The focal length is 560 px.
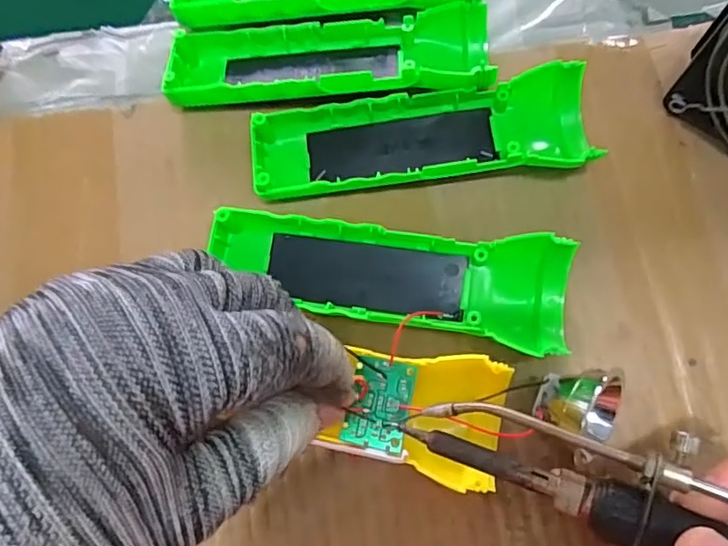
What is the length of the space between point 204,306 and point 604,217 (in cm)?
20.1

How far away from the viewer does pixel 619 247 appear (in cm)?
26.5

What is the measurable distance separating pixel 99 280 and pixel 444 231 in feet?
0.533

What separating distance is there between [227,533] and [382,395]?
3.59 inches

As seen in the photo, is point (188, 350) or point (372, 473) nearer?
point (188, 350)

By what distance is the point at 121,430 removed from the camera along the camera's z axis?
134mm

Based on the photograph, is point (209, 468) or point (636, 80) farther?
point (636, 80)

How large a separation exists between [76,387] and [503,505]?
179 millimetres

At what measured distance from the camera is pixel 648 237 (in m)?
0.266

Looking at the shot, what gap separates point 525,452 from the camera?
0.239 meters

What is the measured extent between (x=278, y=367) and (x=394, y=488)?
4.24 inches

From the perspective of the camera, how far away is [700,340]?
0.824 ft

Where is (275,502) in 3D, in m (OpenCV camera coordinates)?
(-0.038, 0.099, 0.242)

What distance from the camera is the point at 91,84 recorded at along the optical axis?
304mm

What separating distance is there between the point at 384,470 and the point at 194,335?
4.95 inches

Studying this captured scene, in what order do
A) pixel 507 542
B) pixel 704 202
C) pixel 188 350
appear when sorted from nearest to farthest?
1. pixel 188 350
2. pixel 507 542
3. pixel 704 202

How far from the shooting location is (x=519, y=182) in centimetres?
27.5

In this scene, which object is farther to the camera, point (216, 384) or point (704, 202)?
point (704, 202)

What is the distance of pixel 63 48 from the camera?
12.28 inches

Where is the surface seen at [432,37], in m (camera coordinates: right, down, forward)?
(0.037, -0.124, 0.292)

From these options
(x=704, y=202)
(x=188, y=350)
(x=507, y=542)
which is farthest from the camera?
(x=704, y=202)

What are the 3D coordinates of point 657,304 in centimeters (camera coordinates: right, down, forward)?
(13.9, 1.5, 25.6)

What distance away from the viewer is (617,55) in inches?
11.50
